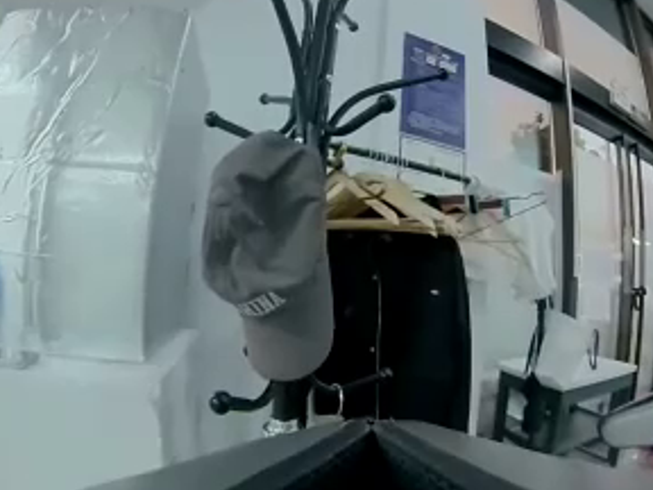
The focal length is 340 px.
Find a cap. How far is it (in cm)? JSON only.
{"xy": [268, 266], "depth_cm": 33.3}
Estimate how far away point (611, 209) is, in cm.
222.4
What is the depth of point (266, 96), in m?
0.590
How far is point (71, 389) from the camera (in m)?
0.394
